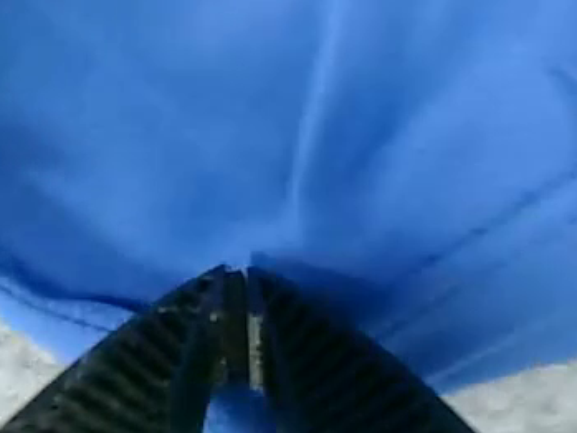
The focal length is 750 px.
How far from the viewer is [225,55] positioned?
0.123 meters

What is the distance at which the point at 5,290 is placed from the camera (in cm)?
14.7

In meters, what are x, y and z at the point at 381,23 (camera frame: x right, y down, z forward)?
(0.014, -0.030, 0.116)

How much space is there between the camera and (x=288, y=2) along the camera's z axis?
116 mm

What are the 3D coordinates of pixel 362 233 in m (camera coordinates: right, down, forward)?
(0.013, 0.003, 0.135)

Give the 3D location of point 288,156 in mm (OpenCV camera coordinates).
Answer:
(0, -11, 131)

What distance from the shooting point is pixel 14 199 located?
0.142m

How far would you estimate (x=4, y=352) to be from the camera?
6.87 inches

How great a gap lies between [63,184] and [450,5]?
7.6 cm

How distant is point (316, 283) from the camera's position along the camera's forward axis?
5.56 inches

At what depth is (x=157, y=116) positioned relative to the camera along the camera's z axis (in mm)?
131

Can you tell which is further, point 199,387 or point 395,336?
point 395,336

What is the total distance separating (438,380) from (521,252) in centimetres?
3.0

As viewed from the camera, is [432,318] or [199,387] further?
[432,318]

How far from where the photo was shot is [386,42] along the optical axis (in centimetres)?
11.8

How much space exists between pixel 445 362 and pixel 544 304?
0.83 inches

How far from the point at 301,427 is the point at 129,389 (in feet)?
0.077

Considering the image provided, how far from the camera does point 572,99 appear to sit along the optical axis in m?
0.117

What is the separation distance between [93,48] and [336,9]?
0.042 metres

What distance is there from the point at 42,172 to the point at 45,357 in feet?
0.176
